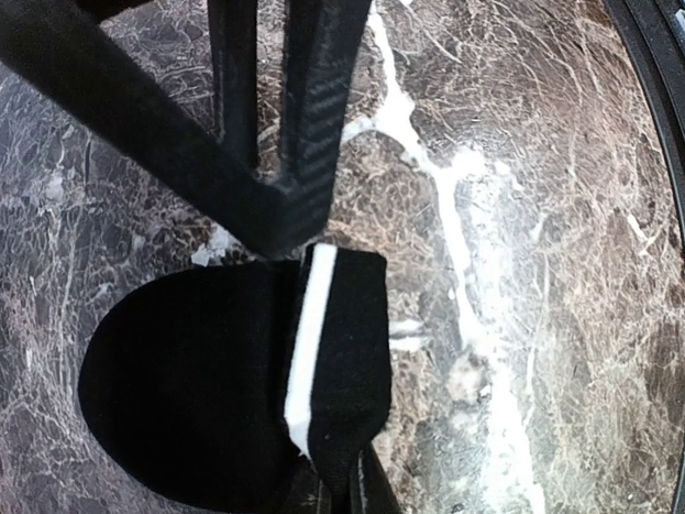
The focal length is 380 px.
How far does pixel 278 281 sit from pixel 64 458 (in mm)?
113

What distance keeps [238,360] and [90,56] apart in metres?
0.082

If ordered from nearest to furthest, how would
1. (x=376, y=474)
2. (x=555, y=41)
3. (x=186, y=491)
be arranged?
1. (x=376, y=474)
2. (x=186, y=491)
3. (x=555, y=41)

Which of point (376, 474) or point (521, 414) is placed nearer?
point (376, 474)

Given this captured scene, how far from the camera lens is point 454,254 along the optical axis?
10.9cm

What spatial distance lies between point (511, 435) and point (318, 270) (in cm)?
7.9

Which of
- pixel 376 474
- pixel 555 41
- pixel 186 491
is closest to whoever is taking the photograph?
pixel 376 474

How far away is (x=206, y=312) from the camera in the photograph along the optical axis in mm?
103

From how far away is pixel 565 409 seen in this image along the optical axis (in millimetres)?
100

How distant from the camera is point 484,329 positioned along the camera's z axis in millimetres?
105

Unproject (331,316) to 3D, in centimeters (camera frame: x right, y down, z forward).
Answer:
(-0.3, 1.4, 8.6)

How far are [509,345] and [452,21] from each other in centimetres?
11.8

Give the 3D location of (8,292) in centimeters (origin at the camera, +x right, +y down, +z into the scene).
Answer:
(-13.9, 1.5, 11.3)

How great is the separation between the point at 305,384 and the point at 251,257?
0.045 metres

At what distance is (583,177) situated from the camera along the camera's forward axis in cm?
11.1

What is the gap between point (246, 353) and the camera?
99 millimetres

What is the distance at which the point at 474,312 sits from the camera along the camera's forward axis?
106 mm

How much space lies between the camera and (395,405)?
4.06 inches

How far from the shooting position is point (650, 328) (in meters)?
0.102

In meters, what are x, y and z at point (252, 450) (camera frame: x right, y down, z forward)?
(-0.025, 0.054, 0.093)

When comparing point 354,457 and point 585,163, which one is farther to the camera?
point 585,163

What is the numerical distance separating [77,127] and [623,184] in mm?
213
